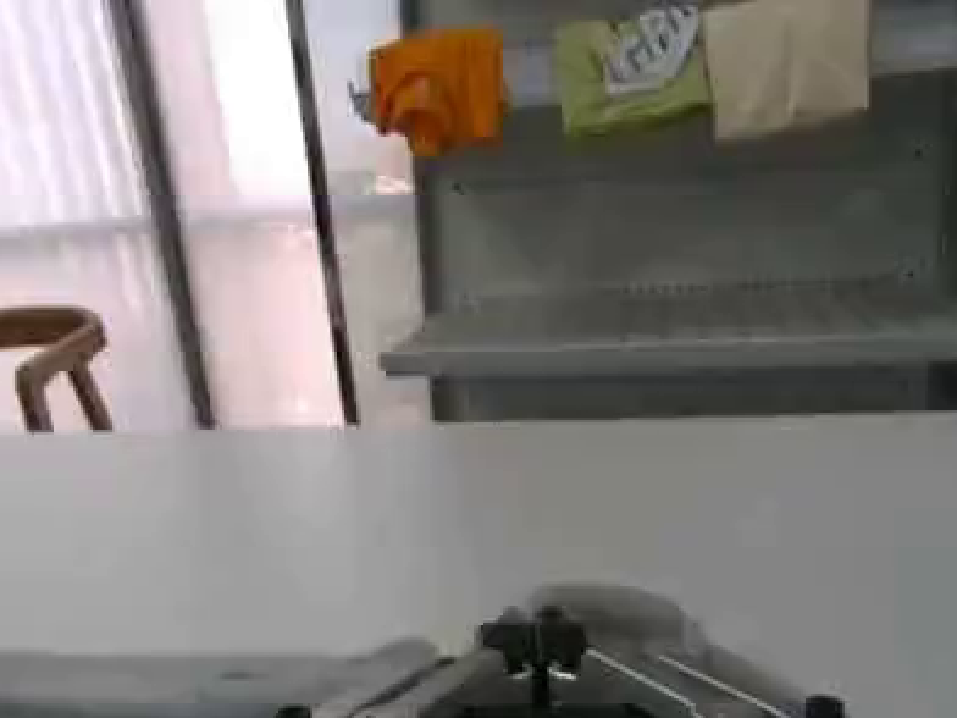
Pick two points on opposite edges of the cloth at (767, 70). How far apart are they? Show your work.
Physical size ≈ 19.1 cm
Edges: (709, 70), (867, 70)
Size in pixels = 867 - 709 = 158 px
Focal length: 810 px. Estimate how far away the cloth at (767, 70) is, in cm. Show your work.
Distance from the camera = focal length · physical size / size in pixels = 810 · 19.1 / 158 = 97.9 cm
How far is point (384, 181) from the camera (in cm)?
148.5
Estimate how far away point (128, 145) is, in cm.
182.7
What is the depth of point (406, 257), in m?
1.544
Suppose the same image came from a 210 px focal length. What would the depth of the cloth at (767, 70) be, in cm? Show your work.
Distance from the camera = focal length · physical size / size in pixels = 210 · 19.1 / 158 = 25.4 cm
